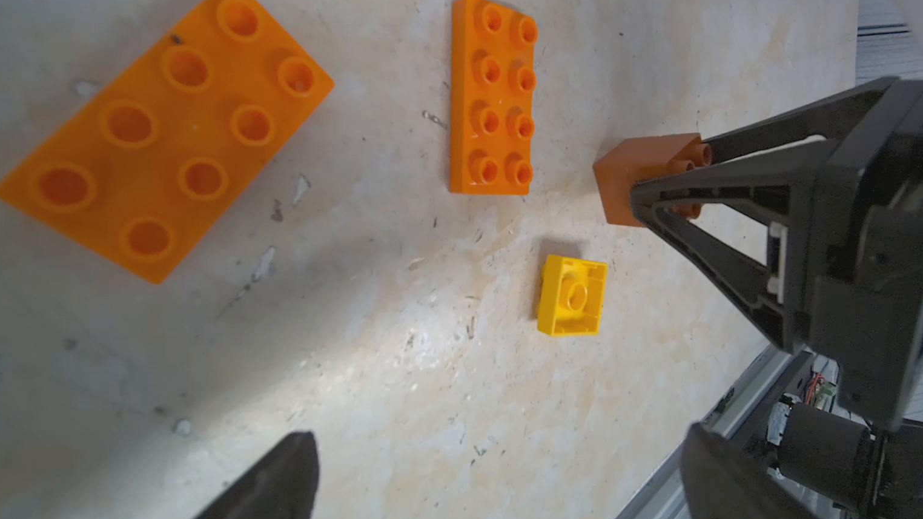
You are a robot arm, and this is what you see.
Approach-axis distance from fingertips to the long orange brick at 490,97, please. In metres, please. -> approximately 0.08 m
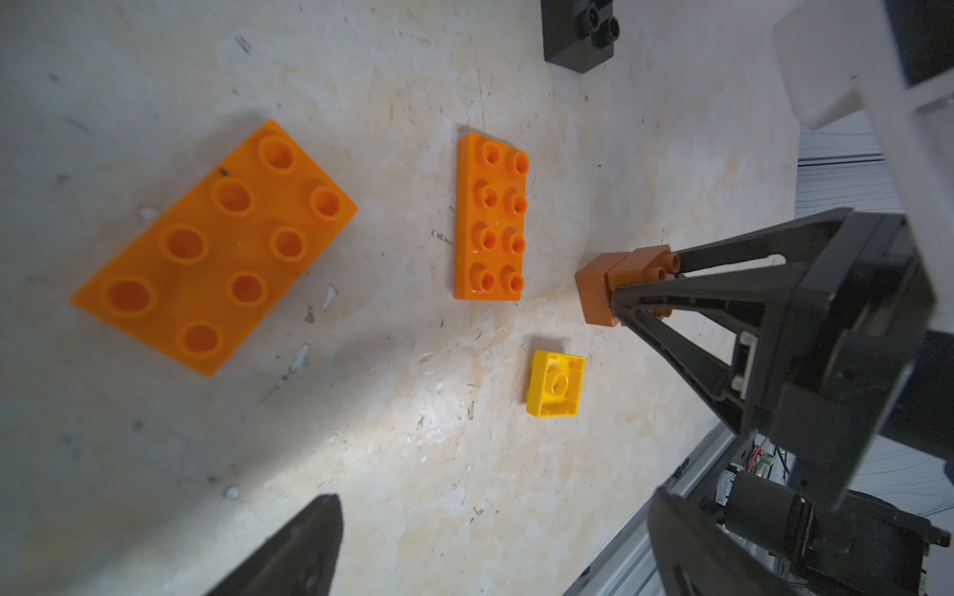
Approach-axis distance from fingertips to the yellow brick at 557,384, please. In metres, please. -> approximately 0.08 m
